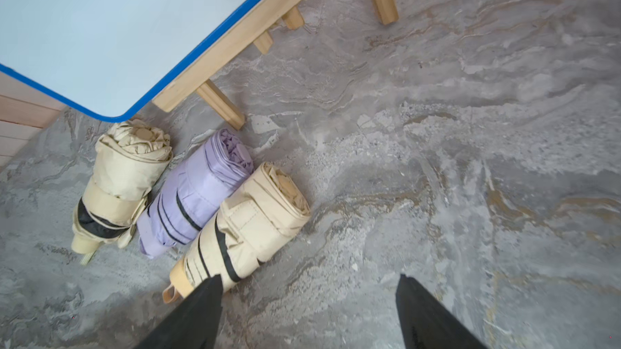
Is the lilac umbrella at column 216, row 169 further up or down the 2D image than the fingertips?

up

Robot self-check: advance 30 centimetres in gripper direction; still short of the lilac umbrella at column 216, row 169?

no

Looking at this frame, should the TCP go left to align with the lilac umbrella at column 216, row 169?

yes

